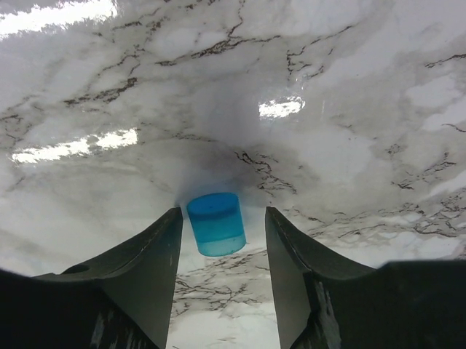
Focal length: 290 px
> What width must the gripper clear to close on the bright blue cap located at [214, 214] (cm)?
2.5 cm
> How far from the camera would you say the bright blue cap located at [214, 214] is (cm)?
14.4 cm
